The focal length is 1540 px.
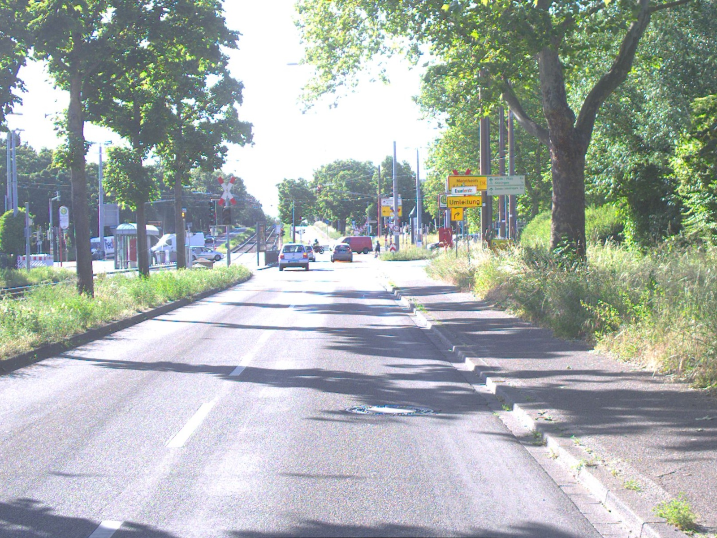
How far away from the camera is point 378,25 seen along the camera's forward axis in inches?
1533

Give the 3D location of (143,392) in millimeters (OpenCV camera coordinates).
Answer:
(-2138, 1219, 15320)

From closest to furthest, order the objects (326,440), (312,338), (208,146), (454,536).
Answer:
(454,536), (326,440), (312,338), (208,146)

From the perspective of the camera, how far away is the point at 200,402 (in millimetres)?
14233

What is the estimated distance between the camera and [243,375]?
17.1 m

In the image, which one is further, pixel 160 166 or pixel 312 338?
pixel 160 166

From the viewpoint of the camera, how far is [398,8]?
3223 centimetres

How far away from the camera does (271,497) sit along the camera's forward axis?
9.02 meters

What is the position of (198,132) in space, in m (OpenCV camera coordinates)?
(-5.28, -4.47, 50.64)

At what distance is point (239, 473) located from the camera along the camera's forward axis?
9967 mm

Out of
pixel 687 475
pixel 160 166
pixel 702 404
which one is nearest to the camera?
pixel 687 475

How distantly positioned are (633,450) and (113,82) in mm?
24436

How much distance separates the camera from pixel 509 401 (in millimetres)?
14422

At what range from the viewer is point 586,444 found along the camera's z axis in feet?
35.6

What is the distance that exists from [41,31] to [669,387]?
11390mm

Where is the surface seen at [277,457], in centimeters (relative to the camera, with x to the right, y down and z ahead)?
(-57, 132, 1079)

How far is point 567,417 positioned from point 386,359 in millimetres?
6934

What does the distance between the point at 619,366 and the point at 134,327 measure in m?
12.1

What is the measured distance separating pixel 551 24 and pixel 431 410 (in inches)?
608

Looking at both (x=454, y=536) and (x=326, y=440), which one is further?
(x=326, y=440)

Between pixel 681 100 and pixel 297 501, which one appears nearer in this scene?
pixel 297 501

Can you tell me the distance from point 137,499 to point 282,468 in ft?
5.21

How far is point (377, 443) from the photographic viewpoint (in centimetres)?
1146
